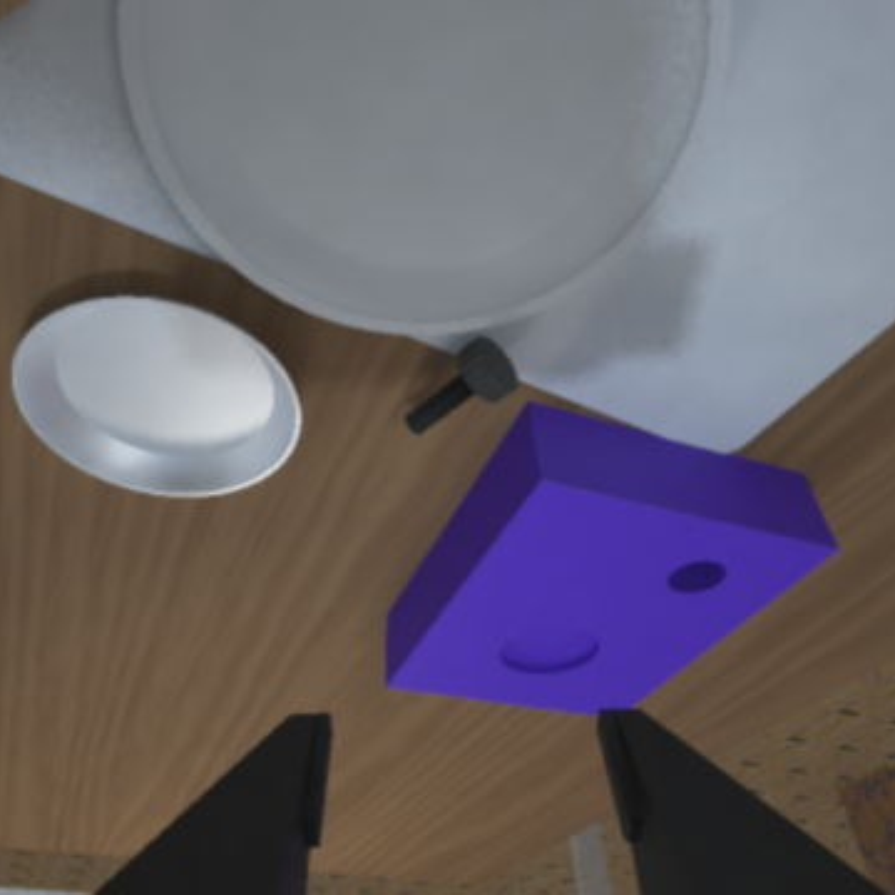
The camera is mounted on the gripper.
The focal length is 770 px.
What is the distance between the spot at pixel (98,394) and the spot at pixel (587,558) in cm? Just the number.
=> 16.7
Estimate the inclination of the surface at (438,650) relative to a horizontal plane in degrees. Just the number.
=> 0
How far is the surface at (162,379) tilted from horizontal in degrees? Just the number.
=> 0
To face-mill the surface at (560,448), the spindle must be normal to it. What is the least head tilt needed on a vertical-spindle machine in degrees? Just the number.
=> 90
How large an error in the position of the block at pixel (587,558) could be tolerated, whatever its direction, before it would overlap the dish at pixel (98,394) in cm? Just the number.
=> 6.9
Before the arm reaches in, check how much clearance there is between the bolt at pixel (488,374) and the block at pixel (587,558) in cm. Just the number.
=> 1.8
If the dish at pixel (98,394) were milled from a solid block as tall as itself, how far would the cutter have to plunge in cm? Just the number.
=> 1.0
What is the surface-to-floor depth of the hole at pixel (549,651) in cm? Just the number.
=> 0.4
